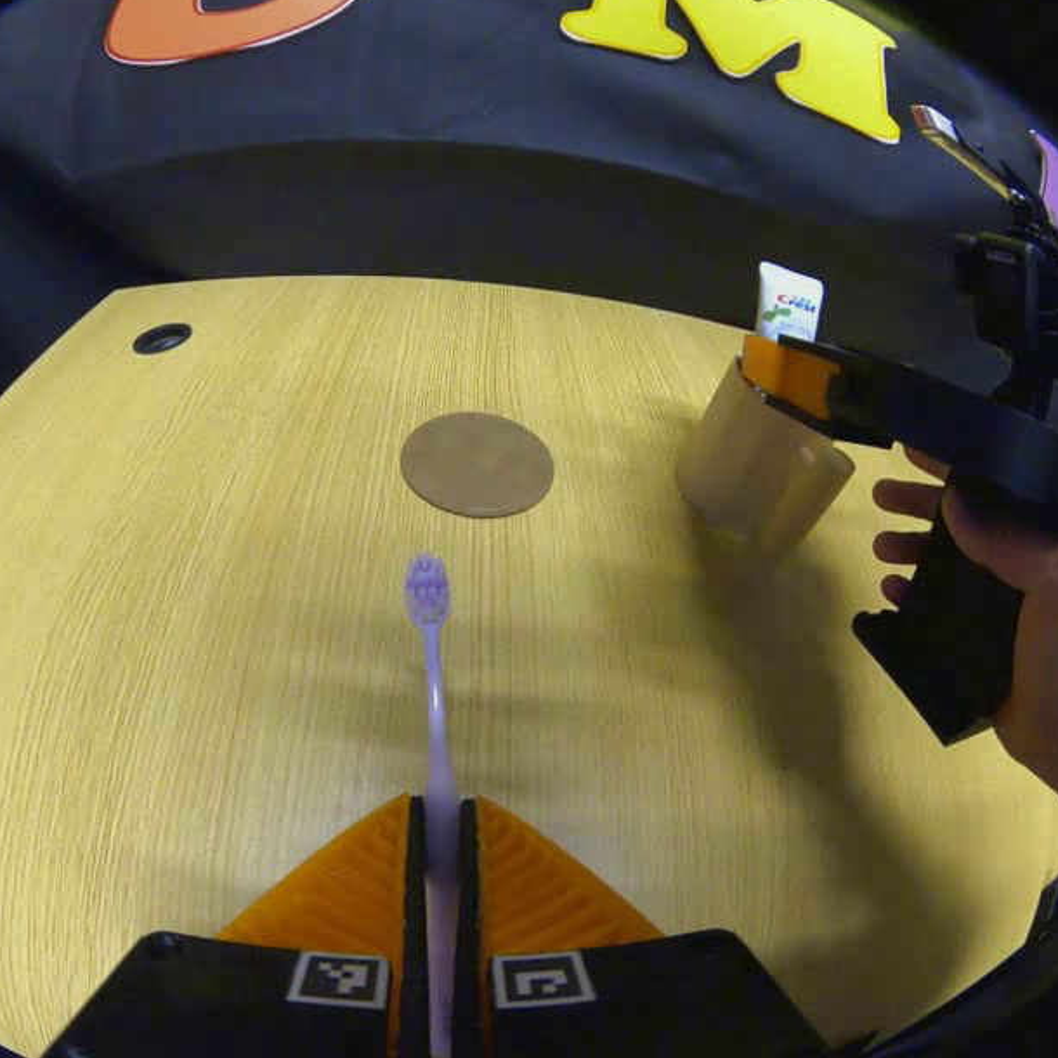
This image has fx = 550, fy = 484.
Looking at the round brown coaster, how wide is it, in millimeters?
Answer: That'd be about 90 mm.
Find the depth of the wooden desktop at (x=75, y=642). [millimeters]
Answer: The camera is 212 mm from the wooden desktop.
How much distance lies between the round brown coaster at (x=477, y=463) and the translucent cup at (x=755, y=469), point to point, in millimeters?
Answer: approx 156 mm
